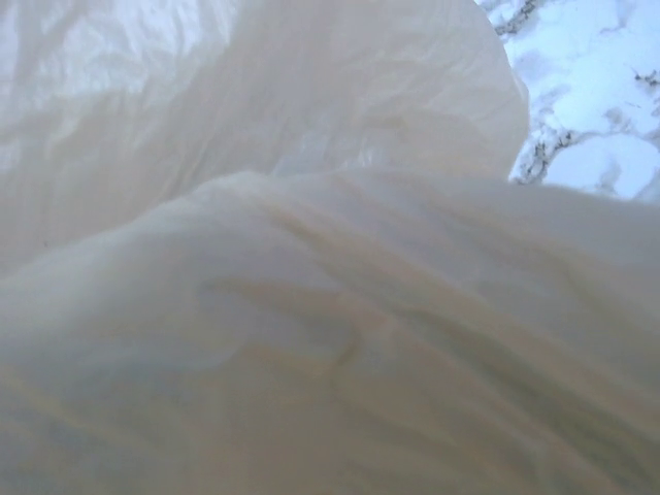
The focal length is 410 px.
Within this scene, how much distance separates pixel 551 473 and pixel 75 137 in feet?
0.893

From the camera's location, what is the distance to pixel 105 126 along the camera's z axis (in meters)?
0.238

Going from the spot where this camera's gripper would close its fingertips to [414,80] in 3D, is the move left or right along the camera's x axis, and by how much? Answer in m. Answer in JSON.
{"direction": "right", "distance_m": 0.056}

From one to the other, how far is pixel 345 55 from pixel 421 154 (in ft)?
0.255

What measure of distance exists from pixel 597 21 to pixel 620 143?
0.090 meters

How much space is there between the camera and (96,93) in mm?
239

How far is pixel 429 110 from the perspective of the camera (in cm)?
24.6

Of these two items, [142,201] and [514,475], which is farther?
[142,201]

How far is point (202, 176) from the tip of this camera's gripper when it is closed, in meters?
0.133

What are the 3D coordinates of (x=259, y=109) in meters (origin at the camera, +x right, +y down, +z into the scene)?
(-0.045, -0.086, 0.249)

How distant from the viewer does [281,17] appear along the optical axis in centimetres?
25.2

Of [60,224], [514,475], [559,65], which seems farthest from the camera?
[559,65]

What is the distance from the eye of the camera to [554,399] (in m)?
0.063

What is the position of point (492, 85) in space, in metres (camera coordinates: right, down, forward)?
(0.098, -0.101, 0.247)

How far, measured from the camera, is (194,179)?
241 mm

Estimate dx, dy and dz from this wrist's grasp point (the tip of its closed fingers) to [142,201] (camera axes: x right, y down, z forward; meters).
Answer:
(-0.105, -0.048, 0.087)

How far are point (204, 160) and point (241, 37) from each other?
0.081m

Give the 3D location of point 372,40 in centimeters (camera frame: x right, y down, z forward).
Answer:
(2.5, -12.9, 24.8)

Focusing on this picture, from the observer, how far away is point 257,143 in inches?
9.66

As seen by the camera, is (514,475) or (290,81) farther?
(290,81)

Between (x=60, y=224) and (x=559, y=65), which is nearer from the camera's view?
(x=60, y=224)

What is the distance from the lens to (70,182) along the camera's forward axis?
233mm

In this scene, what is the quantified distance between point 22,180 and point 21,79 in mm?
65

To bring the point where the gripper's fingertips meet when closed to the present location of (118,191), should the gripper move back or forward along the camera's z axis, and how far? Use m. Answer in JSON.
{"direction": "forward", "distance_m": 0.086}

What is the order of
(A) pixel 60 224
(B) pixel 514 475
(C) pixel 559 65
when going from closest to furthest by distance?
(B) pixel 514 475 < (A) pixel 60 224 < (C) pixel 559 65

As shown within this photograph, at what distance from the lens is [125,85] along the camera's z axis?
24.2 cm

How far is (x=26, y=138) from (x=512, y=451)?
285 millimetres
